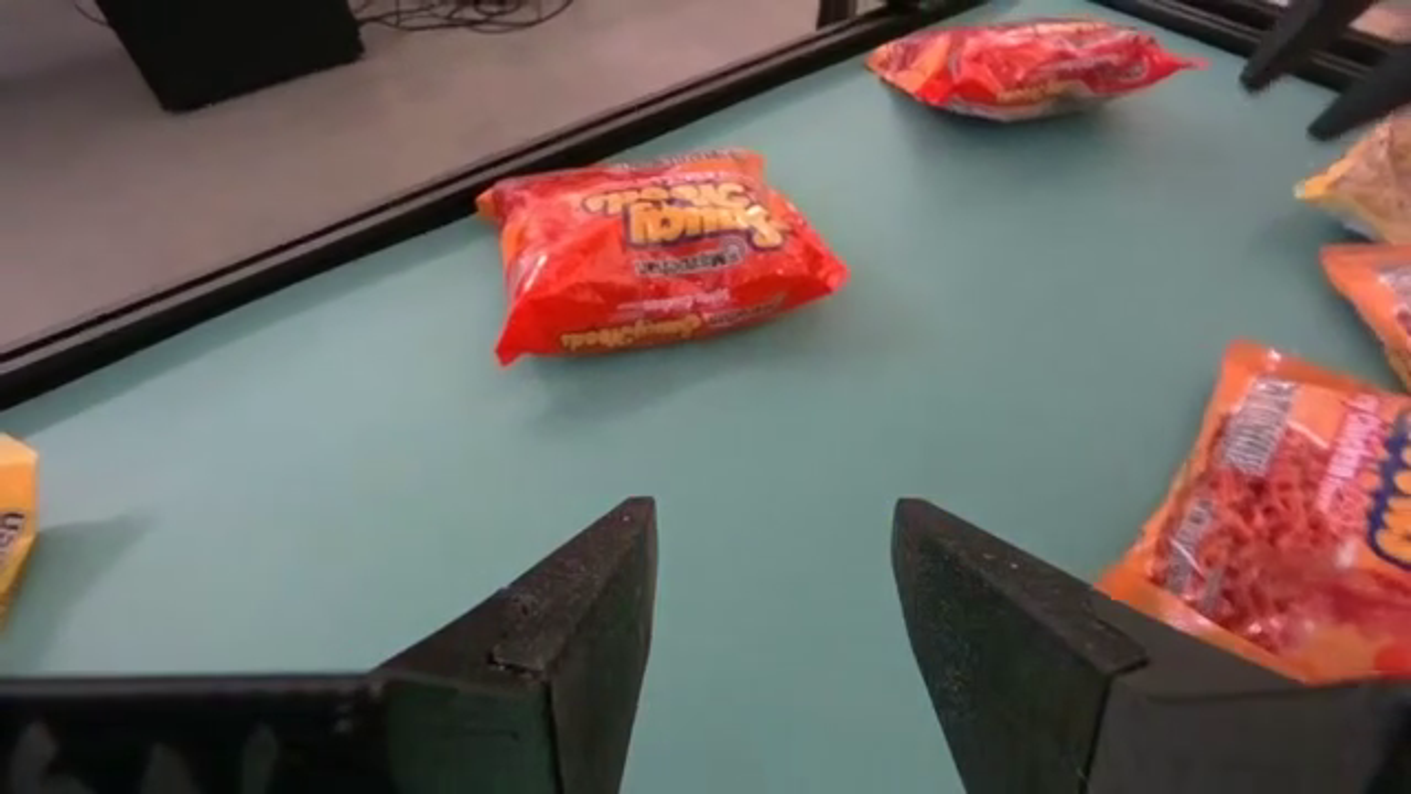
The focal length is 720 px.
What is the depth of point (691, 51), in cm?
251.3
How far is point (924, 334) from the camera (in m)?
0.32
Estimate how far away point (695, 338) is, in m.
0.32
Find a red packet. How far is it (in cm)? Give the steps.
Pixel: (660, 250)
Edges: (503, 272), (814, 231)
Span in pixels = √((814 − 503)² + (272 − 231)²) = 314 px
Real span ≈ 13.8 cm
Distance = focal length × real span / span in pixels = 720 × 13.8 / 314 = 31.6 cm
